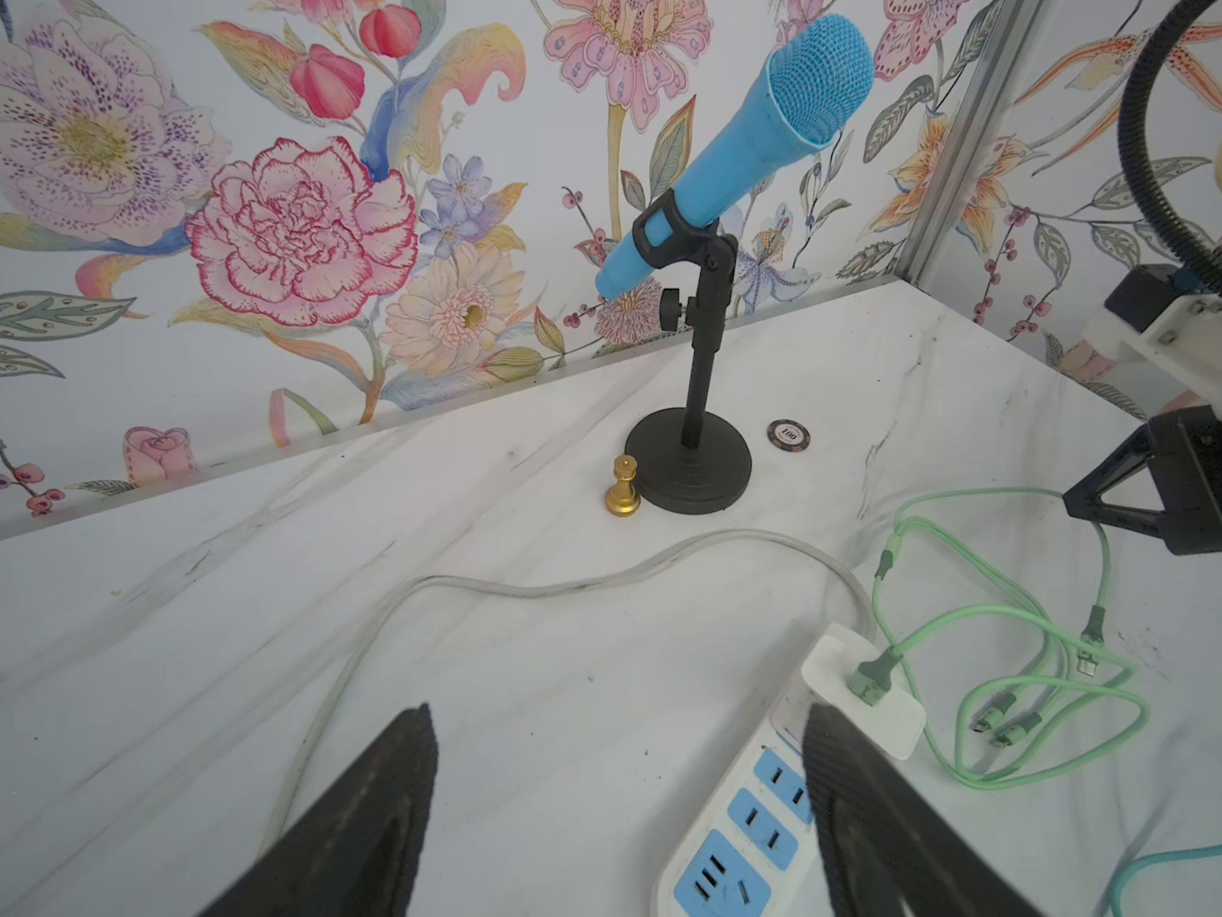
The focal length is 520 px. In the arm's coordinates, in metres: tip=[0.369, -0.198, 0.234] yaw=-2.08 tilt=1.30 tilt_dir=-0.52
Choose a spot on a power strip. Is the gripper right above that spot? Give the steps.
Power strip: pixel (738, 865)
Spot straight below the gripper: below the picture
Gap right in the picture ≈ 0.064 m
Gap up in the picture ≈ 0.017 m
Picture right, in the arm's axes = (cos(yaw), sin(yaw)) = (cos(-2.08), sin(-2.08)) = (-0.487, -0.873)
Picture up, in the arm's axes = (-sin(yaw), cos(yaw)) = (0.873, -0.487)
Move = gap right × picture right + gap up × picture up = 0.064 × (-0.487, -0.873) + 0.017 × (0.873, -0.487) = (-0.016, -0.064) m
Target = tip + move = (0.369, -0.198) + (-0.016, -0.064) = (0.353, -0.262) m
Length of the move = √((-0.016)² + (-0.064)²) = 0.066 m
Lined up (within 0.02 m)? 0.066 ≥ 0.02, so no
